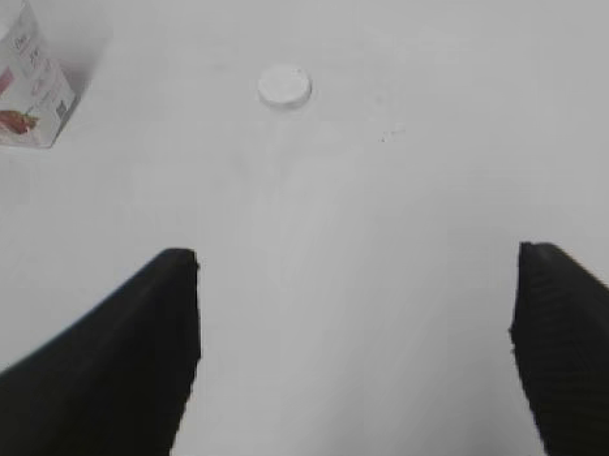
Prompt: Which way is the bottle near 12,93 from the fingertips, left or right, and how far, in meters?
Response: Should be 0.217 m to the left.

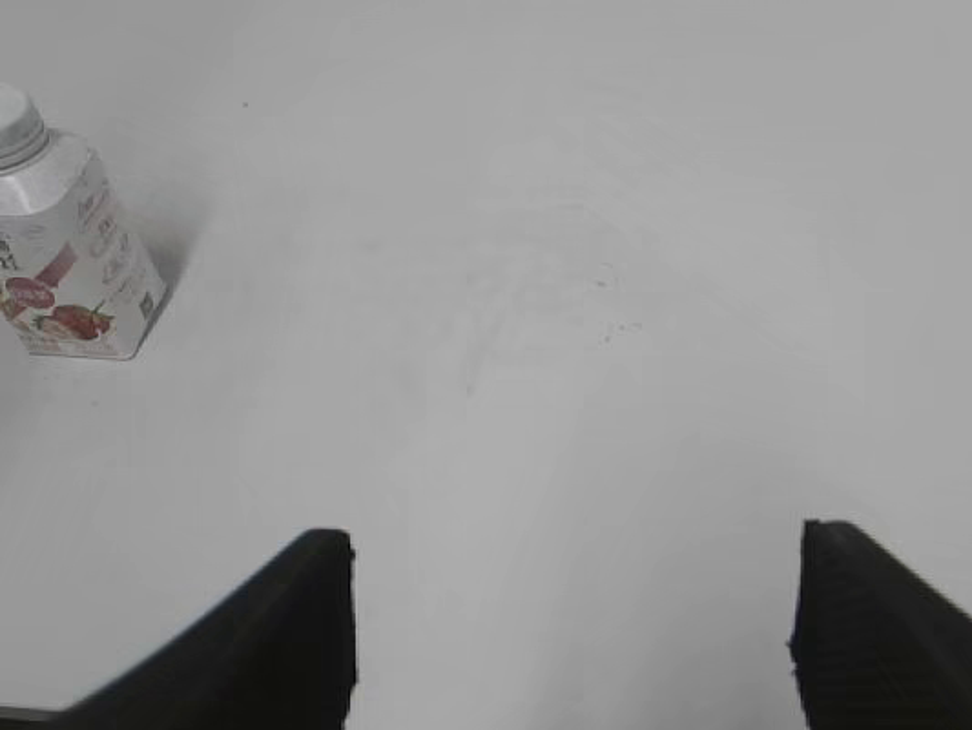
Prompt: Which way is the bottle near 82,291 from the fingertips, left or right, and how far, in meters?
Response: Should be 0.218 m to the left.

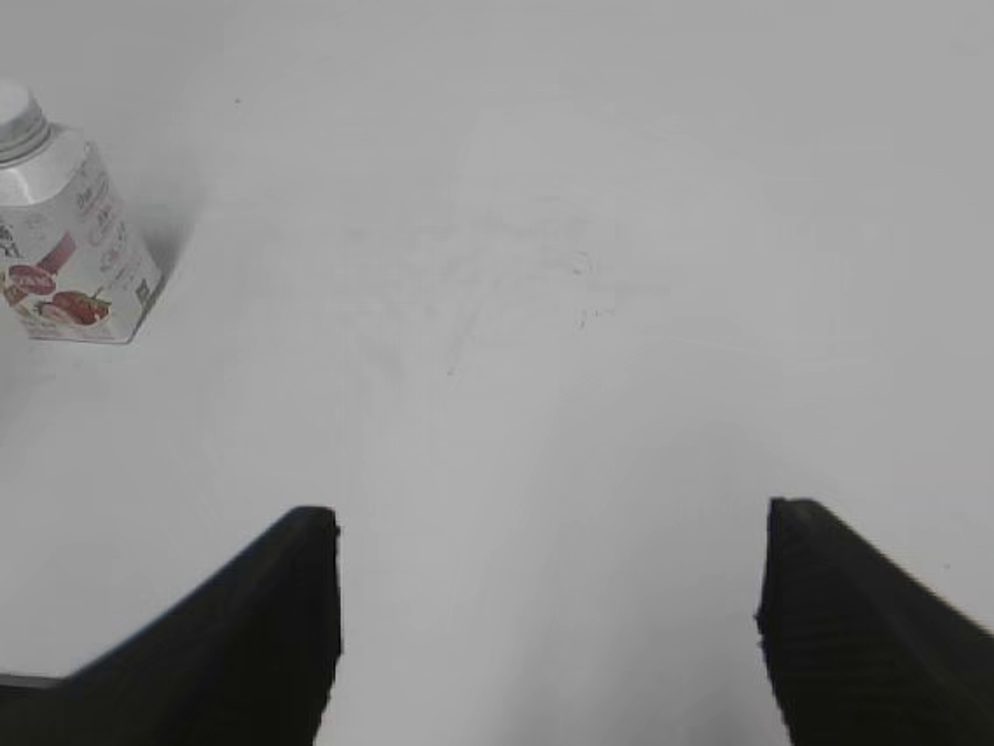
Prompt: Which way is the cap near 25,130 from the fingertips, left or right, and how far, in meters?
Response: Should be 0.218 m to the left.

